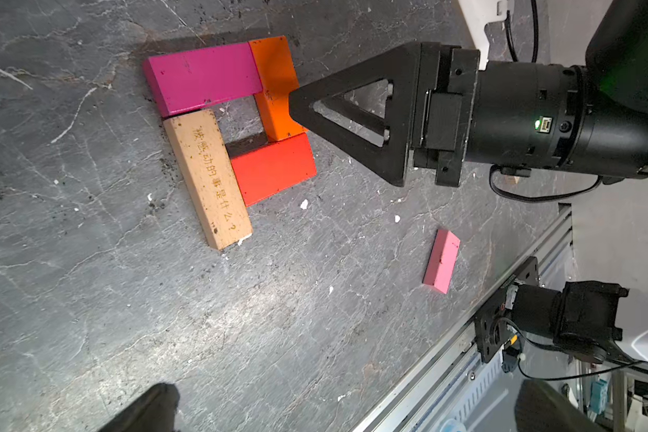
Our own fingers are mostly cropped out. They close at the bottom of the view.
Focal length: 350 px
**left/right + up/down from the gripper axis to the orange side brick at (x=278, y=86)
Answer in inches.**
1.8 in to the left; 2.0 in up

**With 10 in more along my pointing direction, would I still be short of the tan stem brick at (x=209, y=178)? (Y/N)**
N

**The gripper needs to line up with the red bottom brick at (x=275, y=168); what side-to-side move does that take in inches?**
1.9 in to the left

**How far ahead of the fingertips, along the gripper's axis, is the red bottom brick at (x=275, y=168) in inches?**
6.2 in

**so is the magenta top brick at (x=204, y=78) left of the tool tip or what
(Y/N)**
Y

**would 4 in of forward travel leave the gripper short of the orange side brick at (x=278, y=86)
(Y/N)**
Y

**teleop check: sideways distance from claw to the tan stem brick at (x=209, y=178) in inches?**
3.2 in to the left

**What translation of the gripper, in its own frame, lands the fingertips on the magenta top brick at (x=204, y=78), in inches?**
3.2 in to the left; 2.3 in up; 5.8 in forward

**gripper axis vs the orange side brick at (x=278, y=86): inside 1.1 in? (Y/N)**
N

